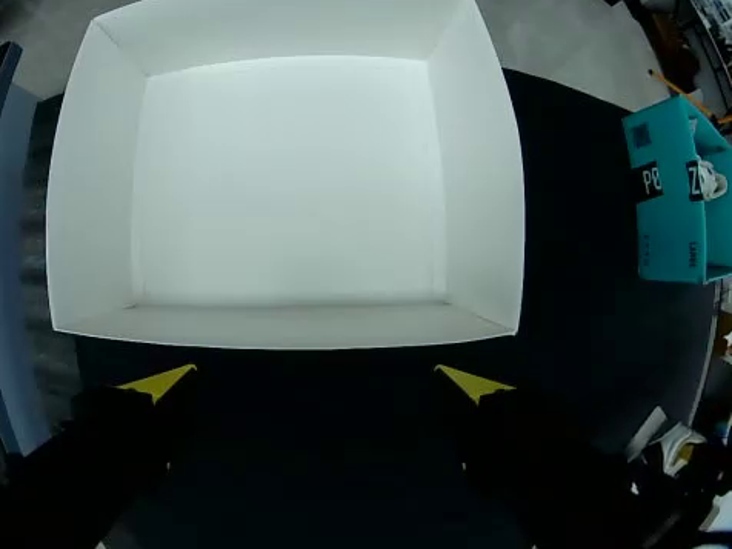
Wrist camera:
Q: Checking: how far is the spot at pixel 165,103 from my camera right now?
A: I'd say 0.297 m.
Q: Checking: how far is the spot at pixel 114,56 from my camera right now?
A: I'd say 0.209 m.
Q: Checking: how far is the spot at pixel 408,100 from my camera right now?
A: I'd say 0.344 m.
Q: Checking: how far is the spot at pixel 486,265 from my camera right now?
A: I'd say 0.275 m.
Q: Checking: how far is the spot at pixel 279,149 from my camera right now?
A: I'd say 0.325 m.
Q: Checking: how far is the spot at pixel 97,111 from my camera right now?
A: I'd say 0.207 m.
